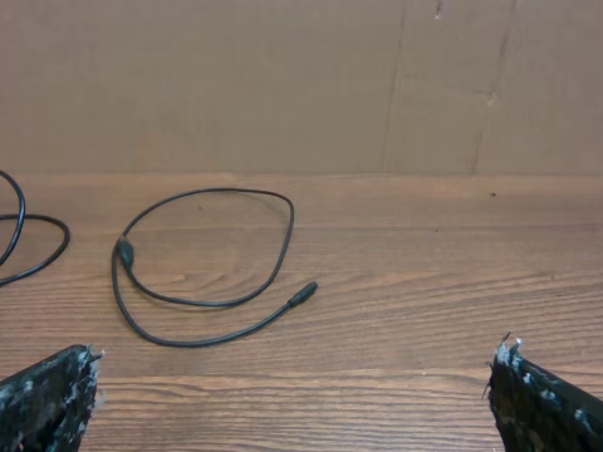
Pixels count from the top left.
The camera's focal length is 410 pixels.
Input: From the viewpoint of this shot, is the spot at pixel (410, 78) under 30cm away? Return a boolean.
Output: false
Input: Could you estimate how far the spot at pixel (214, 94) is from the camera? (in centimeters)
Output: 56
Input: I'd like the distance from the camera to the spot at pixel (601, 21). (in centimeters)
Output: 55
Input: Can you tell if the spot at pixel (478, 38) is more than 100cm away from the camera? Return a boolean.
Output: false
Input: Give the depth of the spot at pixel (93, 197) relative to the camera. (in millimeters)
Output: 534
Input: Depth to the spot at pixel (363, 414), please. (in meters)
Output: 0.27
